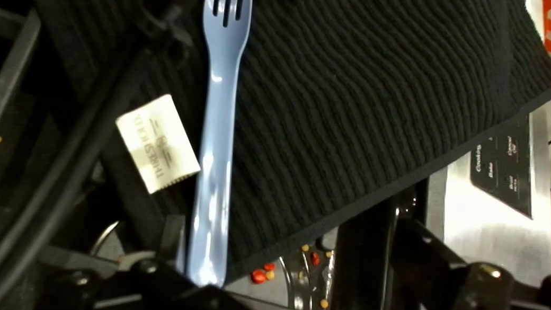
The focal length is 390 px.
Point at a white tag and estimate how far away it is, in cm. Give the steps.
Position in the image: (149, 126)
Opposite edges: (141, 106), (177, 181)
Apparent size = √((177 - 141)² + (181 - 106)²) = 83 px
Actual size ≈ 4.1 cm
Distance from the camera = focal length × actual size / apparent size = 390 × 4.1 / 83 = 19.3 cm
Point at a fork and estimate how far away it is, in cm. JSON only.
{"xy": [209, 231], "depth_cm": 17.8}
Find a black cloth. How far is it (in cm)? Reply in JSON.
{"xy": [382, 82], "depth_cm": 22.0}
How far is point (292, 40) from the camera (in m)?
0.22
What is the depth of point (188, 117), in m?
0.20
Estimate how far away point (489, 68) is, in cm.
24.5
